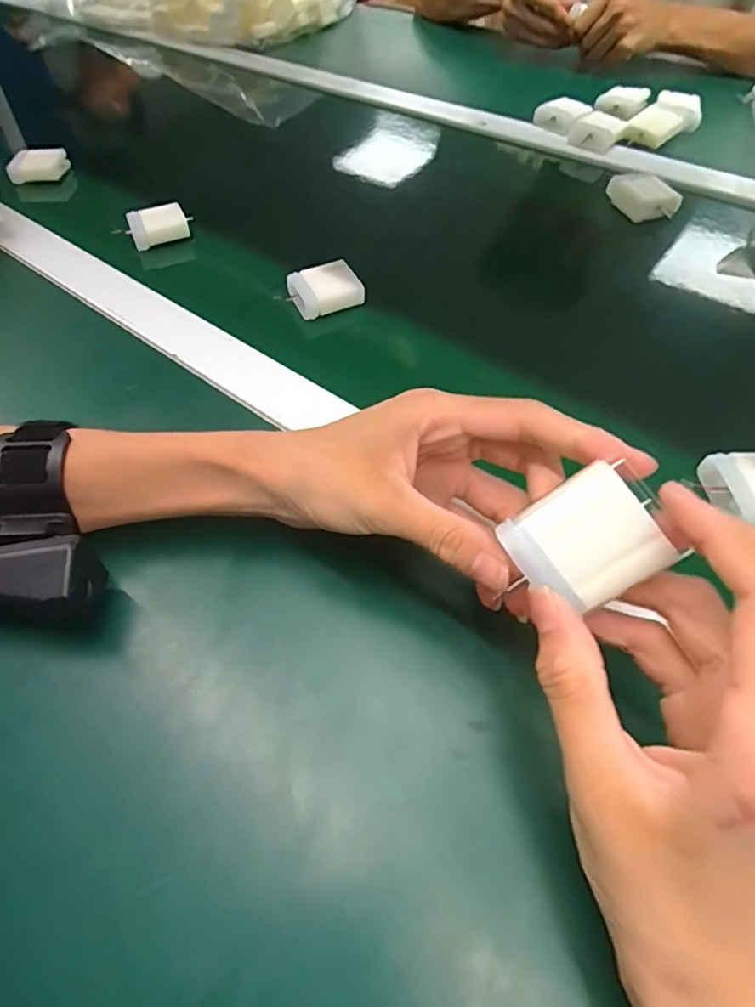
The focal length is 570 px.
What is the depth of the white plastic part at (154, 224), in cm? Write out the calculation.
Opposite edges: (127, 233), (189, 220)
True span ~ 5.6 cm
Apparent span = sqrt((189 - 127)**2 + (233 - 220)**2) = 63 px
Distance = focal length * true span / apparent span = 570 * 5.6 / 63 = 50.7 cm
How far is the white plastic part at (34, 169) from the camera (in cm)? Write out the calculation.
Opposite edges: (5, 168), (70, 163)
True span ~ 6.7 cm
Apparent span = sqrt((70 - 5)**2 + (168 - 163)**2) = 65 px
Distance = focal length * true span / apparent span = 570 * 6.7 / 65 = 58.8 cm
